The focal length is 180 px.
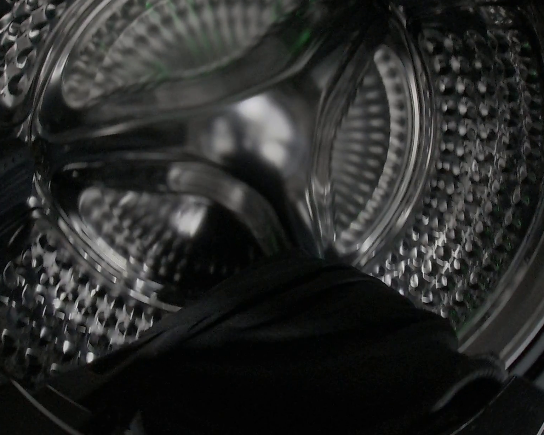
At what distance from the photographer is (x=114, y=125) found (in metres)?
0.121

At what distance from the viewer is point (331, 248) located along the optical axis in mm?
253

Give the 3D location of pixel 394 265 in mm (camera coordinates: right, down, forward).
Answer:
(191, 70, 252)

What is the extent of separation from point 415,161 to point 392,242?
0.434 feet

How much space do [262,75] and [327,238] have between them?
191 millimetres

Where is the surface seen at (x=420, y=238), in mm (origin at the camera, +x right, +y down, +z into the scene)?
(222, 26, 231)

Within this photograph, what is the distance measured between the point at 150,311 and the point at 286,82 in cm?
29.3

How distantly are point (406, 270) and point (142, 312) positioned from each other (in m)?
0.377

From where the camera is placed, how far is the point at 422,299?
0.194 meters

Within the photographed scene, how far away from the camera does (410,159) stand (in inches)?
9.62

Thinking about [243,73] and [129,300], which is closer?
[243,73]

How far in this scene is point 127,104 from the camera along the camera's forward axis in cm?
11.7

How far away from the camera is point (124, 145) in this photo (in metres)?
0.131

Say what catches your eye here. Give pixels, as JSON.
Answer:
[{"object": "washing machine drum", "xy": [485, 142]}]

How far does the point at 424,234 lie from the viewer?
22.8cm

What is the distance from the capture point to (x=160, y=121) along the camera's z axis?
126 mm

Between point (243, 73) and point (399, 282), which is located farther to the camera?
point (399, 282)

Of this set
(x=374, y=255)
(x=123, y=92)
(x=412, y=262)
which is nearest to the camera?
(x=123, y=92)
